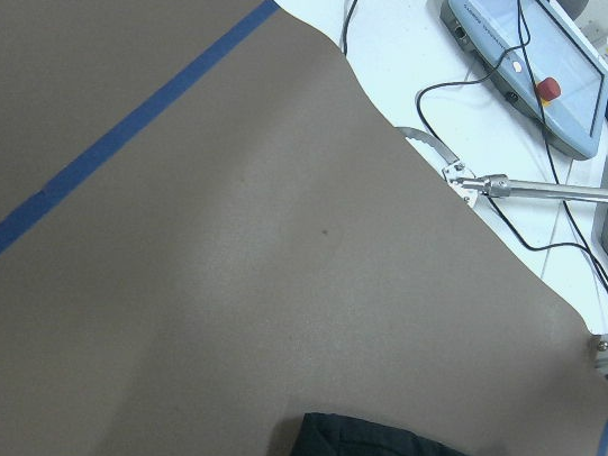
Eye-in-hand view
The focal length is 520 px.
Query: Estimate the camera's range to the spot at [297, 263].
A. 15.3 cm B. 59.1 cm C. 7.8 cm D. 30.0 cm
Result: D
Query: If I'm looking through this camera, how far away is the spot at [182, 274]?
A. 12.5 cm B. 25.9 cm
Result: B
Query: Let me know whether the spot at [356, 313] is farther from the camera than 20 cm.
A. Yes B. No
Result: A
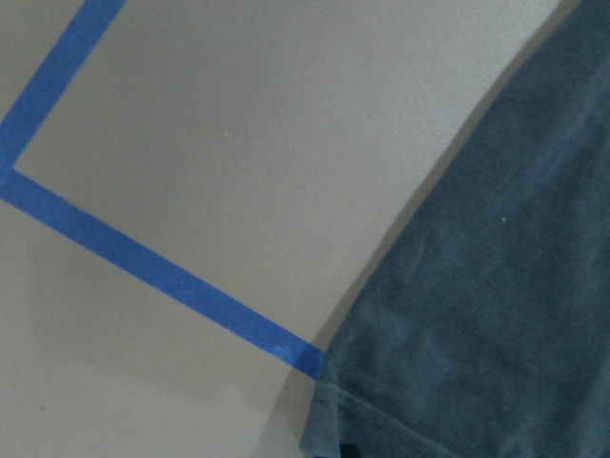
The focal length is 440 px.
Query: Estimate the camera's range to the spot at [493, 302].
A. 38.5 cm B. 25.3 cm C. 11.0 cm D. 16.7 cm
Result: D
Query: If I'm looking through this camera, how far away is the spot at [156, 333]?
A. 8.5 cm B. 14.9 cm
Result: B
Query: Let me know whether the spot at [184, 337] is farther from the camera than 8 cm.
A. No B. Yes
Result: B
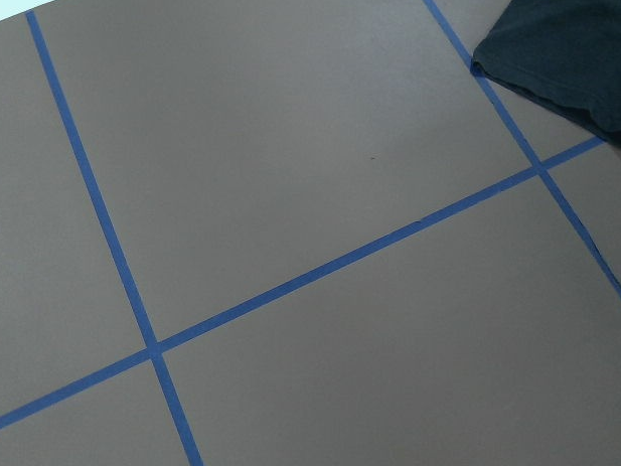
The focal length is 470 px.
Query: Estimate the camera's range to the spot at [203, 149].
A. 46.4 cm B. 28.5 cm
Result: A
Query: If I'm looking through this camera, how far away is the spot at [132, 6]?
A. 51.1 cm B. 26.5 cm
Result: A
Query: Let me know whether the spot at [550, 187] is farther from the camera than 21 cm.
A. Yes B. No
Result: A
